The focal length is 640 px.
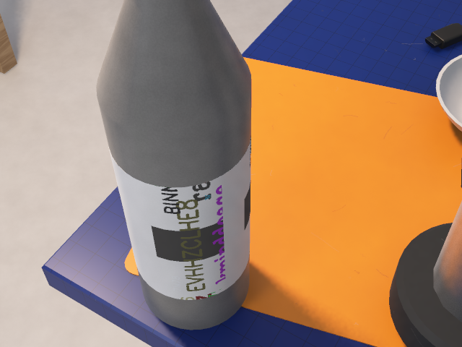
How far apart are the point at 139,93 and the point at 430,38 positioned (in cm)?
42.1

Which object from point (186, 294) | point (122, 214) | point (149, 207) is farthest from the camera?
point (122, 214)

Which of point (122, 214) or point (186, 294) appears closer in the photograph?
point (186, 294)

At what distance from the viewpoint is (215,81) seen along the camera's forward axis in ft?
0.937

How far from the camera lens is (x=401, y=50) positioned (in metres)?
0.620

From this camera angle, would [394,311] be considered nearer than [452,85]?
Yes

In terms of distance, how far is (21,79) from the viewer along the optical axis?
170.4cm

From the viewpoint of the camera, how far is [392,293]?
427mm

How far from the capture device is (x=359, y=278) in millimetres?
454

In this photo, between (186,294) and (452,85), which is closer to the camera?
(186,294)

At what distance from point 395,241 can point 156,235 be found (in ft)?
0.669

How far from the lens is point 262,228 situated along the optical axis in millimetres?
484

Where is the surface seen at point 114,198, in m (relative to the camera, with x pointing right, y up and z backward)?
(-0.092, -0.020, -0.506)

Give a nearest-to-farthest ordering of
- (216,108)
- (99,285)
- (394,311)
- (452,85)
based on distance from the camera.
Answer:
1. (216,108)
2. (394,311)
3. (99,285)
4. (452,85)

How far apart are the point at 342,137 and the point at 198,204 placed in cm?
24.7

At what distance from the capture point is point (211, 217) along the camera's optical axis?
1.119 ft

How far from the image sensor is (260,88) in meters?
0.586

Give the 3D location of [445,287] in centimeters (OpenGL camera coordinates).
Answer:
(13.1, -6.9, -39.1)

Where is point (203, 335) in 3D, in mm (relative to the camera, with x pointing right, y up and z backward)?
(-19, -108, -428)

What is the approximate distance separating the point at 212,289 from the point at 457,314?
15.1 centimetres

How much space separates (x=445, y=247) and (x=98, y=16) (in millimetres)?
1664

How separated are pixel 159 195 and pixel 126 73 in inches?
2.71

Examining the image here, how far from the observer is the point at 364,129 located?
0.550m
